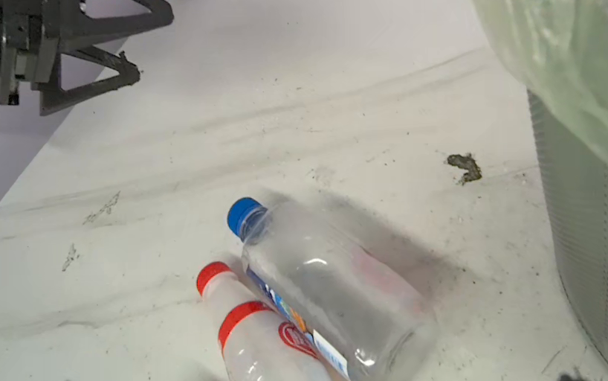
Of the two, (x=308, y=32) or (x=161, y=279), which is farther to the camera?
(x=308, y=32)

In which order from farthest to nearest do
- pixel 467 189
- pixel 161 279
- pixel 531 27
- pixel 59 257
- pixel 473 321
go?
pixel 59 257, pixel 161 279, pixel 467 189, pixel 473 321, pixel 531 27

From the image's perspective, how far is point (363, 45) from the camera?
0.516 m

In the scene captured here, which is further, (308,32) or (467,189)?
(308,32)

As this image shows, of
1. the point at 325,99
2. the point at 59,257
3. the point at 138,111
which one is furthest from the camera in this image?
the point at 138,111

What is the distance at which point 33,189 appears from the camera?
0.609m

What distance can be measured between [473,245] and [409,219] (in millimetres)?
52

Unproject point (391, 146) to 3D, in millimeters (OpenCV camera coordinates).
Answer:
(77, -38, 437)

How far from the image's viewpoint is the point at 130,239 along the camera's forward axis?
503 millimetres

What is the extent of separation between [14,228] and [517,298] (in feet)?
1.750

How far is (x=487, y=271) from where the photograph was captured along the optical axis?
35.5cm

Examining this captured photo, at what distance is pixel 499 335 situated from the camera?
0.333 m

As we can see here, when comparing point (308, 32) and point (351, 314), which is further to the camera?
point (308, 32)

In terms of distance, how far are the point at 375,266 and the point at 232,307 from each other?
11.2 centimetres

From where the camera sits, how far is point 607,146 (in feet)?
0.318

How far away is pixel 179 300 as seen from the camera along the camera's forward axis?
443 millimetres

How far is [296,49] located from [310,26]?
0.035 m

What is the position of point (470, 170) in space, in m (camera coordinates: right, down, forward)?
(0.132, -0.017, 0.396)

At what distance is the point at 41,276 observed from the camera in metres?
0.527

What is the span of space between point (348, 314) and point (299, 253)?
2.14 inches

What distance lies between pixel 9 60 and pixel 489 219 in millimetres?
339

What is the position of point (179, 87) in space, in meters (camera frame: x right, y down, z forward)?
(-0.151, -0.120, 0.599)

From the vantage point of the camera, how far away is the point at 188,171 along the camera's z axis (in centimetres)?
52.1
